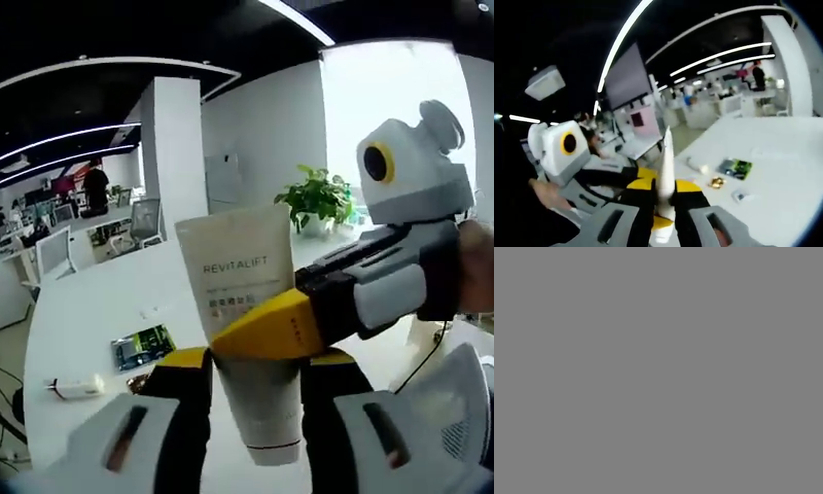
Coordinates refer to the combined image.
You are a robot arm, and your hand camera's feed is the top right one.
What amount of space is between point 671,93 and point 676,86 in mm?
538

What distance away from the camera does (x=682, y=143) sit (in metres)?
2.615

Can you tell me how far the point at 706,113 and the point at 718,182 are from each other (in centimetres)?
254.7

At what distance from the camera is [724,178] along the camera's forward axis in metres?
0.376

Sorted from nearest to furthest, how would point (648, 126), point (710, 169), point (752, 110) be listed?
point (710, 169) → point (648, 126) → point (752, 110)

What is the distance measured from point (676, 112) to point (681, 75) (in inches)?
99.81

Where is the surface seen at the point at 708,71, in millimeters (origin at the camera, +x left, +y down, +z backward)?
(-2083, -2751, -4410)

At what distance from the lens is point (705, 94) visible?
3.917 meters

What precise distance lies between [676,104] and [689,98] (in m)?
0.491

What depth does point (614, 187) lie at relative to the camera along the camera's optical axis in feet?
0.402

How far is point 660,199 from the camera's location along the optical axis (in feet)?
0.268

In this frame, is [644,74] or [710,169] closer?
[710,169]

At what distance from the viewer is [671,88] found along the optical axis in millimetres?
5263

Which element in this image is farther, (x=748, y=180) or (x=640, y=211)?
(x=748, y=180)

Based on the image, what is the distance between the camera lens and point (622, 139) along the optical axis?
4.901ft

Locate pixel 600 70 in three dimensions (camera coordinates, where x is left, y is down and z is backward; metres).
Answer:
(1.923, -1.735, -2.473)

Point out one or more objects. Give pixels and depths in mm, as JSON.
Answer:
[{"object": "green packet", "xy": [734, 167], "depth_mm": 409}]

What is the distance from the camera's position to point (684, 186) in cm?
9.0
